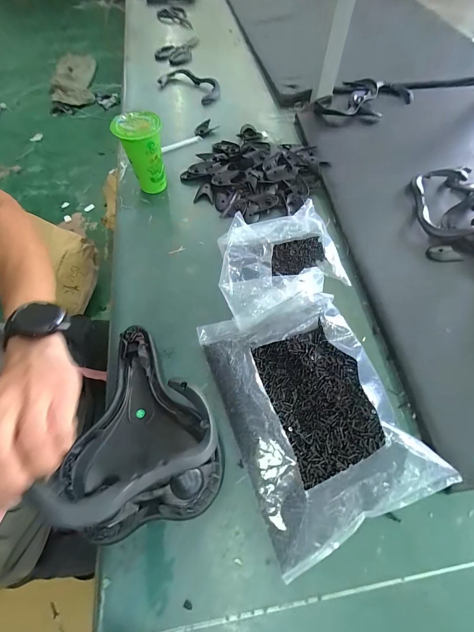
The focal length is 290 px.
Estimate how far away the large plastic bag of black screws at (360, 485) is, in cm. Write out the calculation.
Opposite edges: (200, 326), (334, 552)
Real span: about 35.4 cm
Span in pixels = sqrt((334 - 200)^2 + (552 - 326)^2) = 263 px
Distance = focal length * real span / span in pixels = 290 * 35.4 / 263 = 39.0 cm
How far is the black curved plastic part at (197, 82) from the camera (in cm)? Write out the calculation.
Opposite edges: (162, 75), (219, 98)
Real span: about 17.2 cm
Span in pixels = sqrt((219 - 162)^2 + (98 - 75)^2) = 61 px
Distance = focal length * real span / span in pixels = 290 * 17.2 / 61 = 81.8 cm
